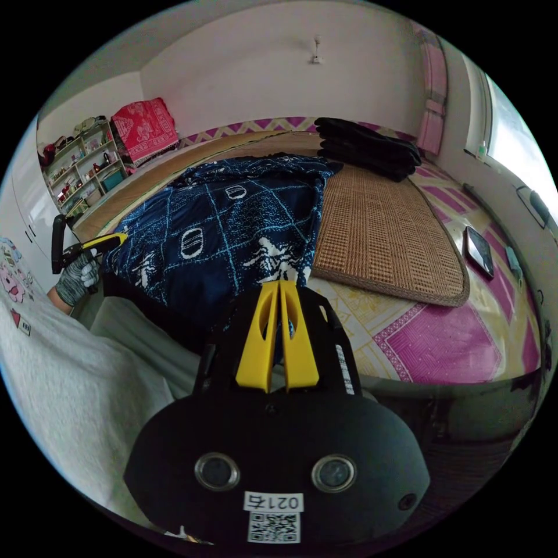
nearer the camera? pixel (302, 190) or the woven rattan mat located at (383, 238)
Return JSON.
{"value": "woven rattan mat located at (383, 238)"}

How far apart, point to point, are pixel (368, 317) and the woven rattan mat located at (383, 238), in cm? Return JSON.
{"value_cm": 19.4}

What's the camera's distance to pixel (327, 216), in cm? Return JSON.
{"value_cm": 36.4}

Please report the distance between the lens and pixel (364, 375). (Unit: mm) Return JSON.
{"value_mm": 176}

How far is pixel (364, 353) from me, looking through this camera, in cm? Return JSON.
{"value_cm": 19.2}

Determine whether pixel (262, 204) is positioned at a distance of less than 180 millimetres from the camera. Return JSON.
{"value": false}

